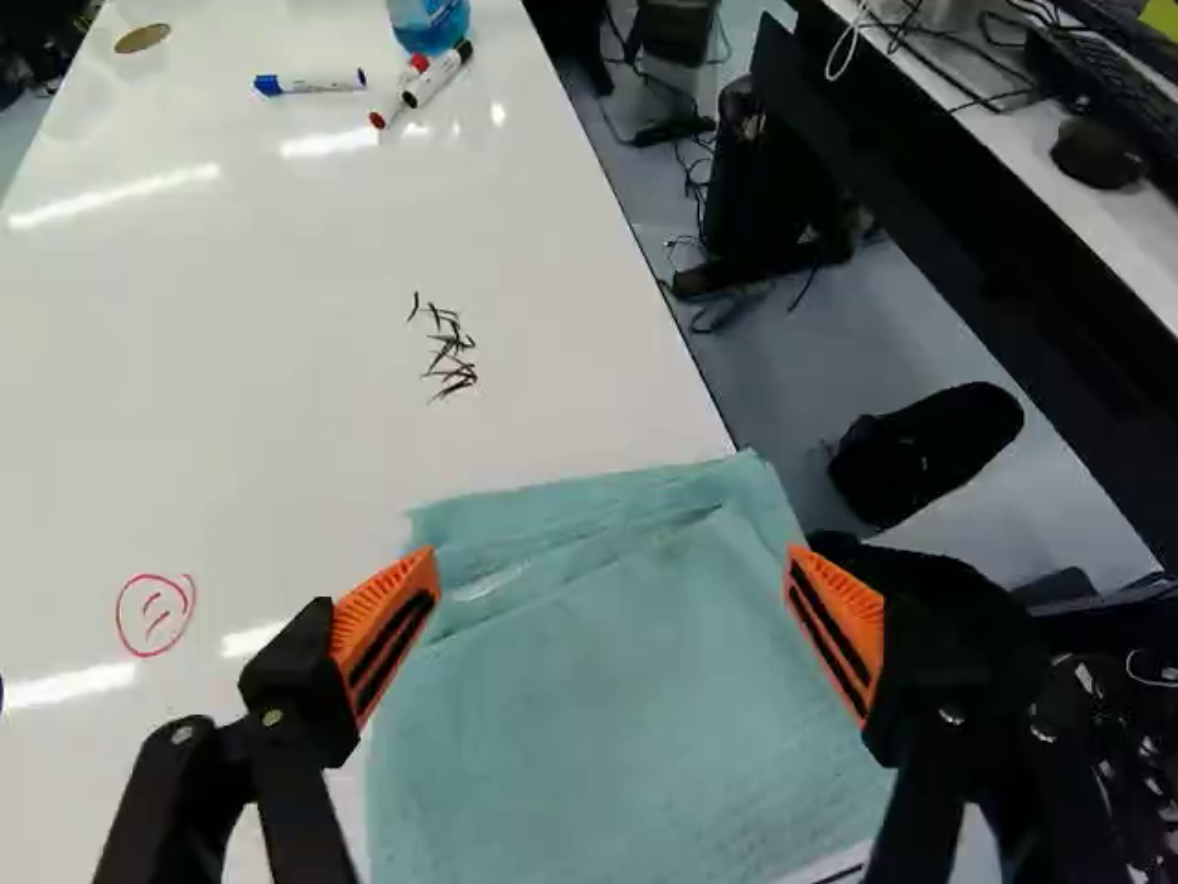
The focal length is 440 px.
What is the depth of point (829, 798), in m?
0.200
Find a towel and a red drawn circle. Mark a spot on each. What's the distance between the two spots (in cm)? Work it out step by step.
Towel: pixel (617, 691), depth ≈ 21.7 cm
Red drawn circle: pixel (157, 614), depth ≈ 24.9 cm
Offset in the image plane ≈ 26.8 cm
Depth offset = 24.9 - 21.7 = 3.2 cm
Distance = √(offset in the image plane² + depth offset²) = √(26.8² + 3.2²) = 27.0 cm
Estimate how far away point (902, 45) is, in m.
0.493
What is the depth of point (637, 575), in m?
0.237
